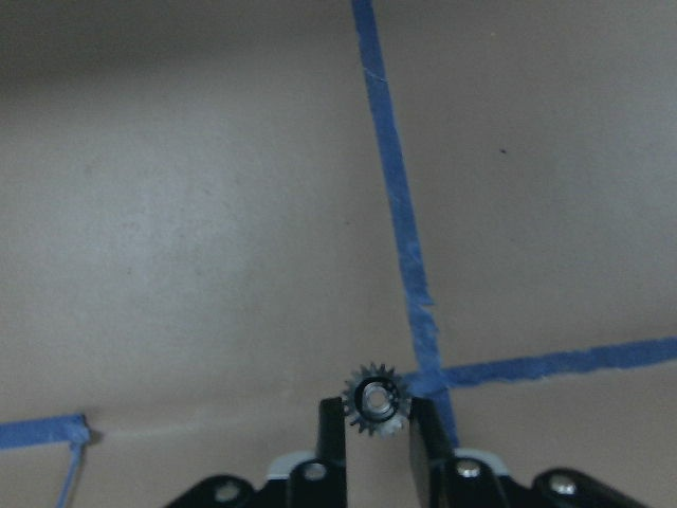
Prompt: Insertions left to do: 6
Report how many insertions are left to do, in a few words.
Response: 6 insertions left

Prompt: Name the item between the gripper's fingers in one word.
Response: gear

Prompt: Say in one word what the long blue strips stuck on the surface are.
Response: tape

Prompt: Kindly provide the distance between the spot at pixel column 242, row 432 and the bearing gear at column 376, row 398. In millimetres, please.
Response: 63 millimetres

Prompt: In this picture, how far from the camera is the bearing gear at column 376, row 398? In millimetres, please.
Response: 166 millimetres

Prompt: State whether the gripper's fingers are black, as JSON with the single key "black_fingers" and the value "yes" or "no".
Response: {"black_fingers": "yes"}

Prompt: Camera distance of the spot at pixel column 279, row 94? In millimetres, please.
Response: 231 millimetres

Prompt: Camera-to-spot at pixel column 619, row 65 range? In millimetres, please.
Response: 230 millimetres

